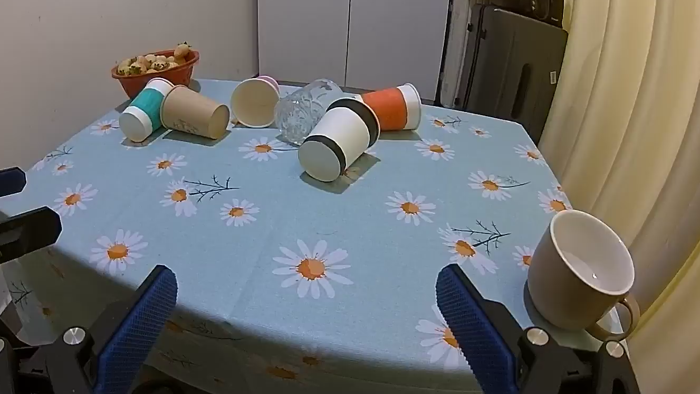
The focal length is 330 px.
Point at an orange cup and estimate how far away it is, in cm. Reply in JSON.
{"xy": [397, 106], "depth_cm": 43.8}
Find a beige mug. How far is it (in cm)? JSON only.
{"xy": [564, 297], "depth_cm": 17.4}
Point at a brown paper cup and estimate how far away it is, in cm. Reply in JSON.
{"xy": [189, 111], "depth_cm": 42.6}
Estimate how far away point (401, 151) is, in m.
0.431
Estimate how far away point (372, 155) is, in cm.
42.2
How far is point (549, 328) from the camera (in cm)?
19.6
